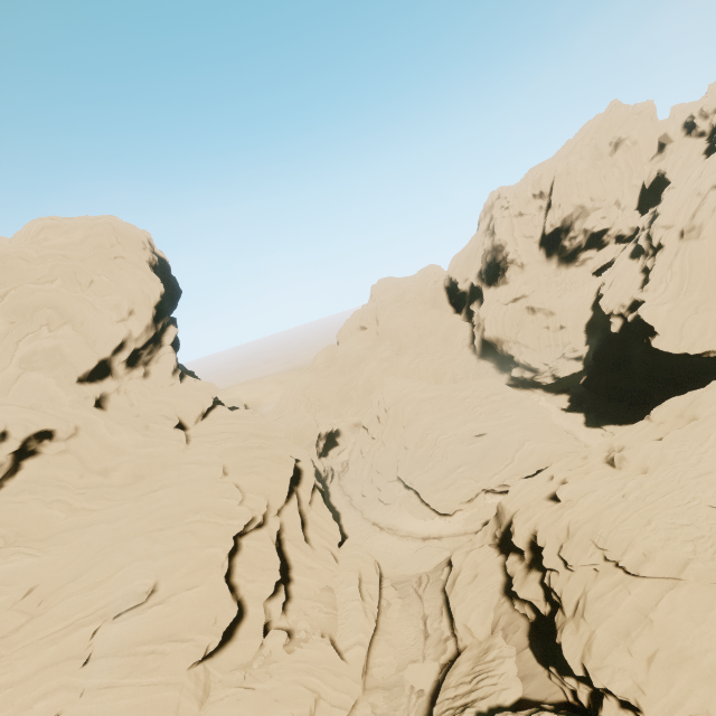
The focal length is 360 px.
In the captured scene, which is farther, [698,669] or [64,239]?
[64,239]

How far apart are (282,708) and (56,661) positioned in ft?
39.7

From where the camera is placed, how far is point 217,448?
31.5 m

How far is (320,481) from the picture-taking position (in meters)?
49.8

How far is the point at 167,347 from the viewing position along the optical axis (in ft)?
113

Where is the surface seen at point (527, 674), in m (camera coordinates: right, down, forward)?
(8.76, 16.33, 18.50)

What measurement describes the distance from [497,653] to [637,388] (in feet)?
154

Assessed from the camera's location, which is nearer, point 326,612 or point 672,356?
point 326,612

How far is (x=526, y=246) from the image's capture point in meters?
65.8

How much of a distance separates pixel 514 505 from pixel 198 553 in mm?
23094

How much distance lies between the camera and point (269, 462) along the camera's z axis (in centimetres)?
3120

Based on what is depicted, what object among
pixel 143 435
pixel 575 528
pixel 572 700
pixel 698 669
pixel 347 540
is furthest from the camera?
pixel 347 540

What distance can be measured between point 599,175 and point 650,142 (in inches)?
503

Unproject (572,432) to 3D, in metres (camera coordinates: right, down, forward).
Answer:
(35.81, 12.44, 59.84)

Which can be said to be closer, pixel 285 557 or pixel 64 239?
pixel 285 557

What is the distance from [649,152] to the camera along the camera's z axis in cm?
6250

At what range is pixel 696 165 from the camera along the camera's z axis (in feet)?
170

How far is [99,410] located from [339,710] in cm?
2701

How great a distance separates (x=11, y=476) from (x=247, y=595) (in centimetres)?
1826

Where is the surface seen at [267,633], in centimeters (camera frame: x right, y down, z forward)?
(-610, 1867, 2423)

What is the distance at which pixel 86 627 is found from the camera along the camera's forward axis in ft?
64.4

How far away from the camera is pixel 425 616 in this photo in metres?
30.6

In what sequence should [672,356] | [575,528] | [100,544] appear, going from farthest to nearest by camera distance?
1. [672,356]
2. [100,544]
3. [575,528]
